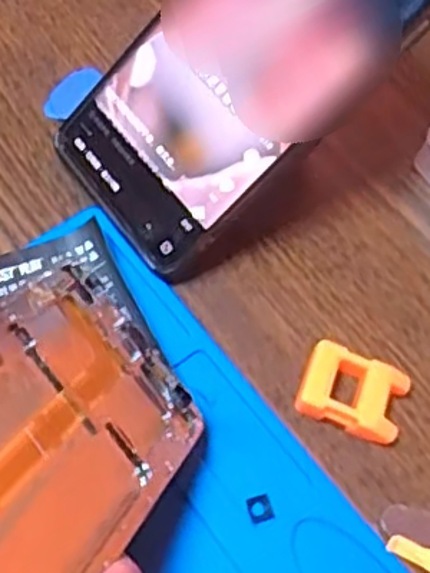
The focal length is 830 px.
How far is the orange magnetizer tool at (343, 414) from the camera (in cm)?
28.6
